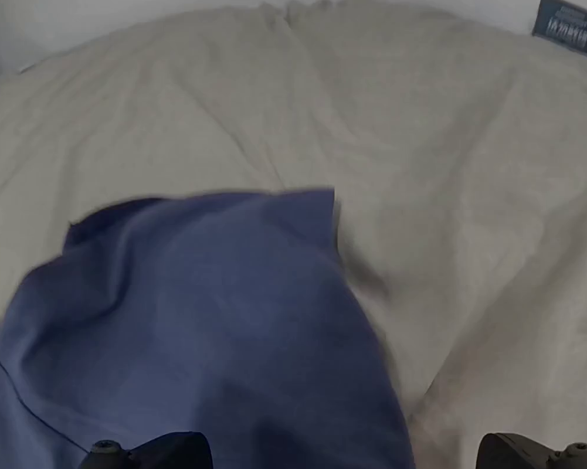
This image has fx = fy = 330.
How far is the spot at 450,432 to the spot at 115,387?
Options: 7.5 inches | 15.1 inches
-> 7.5 inches
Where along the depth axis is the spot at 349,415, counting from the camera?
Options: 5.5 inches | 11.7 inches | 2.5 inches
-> 5.5 inches
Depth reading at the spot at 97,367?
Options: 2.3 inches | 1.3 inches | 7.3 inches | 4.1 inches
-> 7.3 inches
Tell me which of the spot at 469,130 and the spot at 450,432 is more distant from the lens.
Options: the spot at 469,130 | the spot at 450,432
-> the spot at 469,130
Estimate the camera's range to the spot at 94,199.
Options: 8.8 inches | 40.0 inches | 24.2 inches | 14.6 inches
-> 8.8 inches
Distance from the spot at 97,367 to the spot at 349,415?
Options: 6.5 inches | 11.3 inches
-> 6.5 inches
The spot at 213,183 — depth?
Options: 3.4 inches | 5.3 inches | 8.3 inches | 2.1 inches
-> 8.3 inches
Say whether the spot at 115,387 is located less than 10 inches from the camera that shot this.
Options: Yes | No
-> Yes
